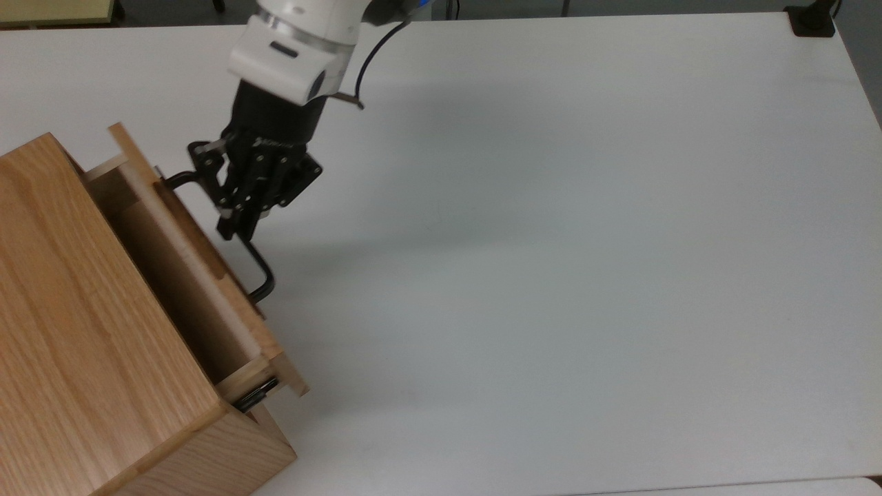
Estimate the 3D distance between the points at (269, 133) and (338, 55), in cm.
9.2
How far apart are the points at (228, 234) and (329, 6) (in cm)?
24.6
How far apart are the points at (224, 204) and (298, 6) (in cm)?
19.8
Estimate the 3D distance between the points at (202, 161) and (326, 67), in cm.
13.9
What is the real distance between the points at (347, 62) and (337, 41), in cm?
3.0
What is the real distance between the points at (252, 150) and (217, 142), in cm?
3.0
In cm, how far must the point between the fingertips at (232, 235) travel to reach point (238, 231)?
0.8
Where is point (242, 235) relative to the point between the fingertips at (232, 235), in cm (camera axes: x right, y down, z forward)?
1.0, -0.1, 0.1
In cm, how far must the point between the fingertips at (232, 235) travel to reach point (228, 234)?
1.8
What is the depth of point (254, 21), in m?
0.485
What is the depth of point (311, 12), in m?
0.482
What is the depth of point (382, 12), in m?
0.601
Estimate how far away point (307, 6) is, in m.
0.480
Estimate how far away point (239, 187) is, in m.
0.572
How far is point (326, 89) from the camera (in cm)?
52.7
